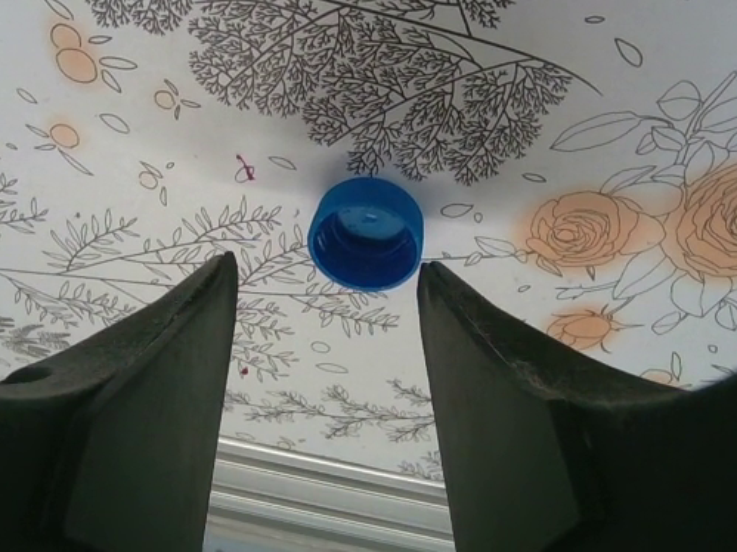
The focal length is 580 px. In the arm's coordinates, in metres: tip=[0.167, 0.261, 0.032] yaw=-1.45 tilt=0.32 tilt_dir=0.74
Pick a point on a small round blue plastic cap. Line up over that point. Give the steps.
Small round blue plastic cap: at (365, 235)
Where the gripper would land: (339, 229)
Error right in the image: about 0.008 m
Error up in the image: about -0.003 m
Image right, in the arm's axes = (cos(yaw), sin(yaw)) = (cos(-1.45), sin(-1.45)) = (0.121, -0.993)
Image up, in the arm's axes = (-sin(yaw), cos(yaw)) = (0.993, 0.121)
Move = error right * image right + error up * image up = 0.008 * (0.121, -0.993) + (-0.003) * (0.993, 0.121) = (-0.002, -0.008) m
Target = tip + move = (0.167, 0.261) + (-0.002, -0.008) = (0.165, 0.253) m
Length of the move = sqrt((-0.002)^2 + (-0.008)^2) = 0.008 m
Lined up to begin with (within 0.02 m)? 0.008 < 0.02, so yes
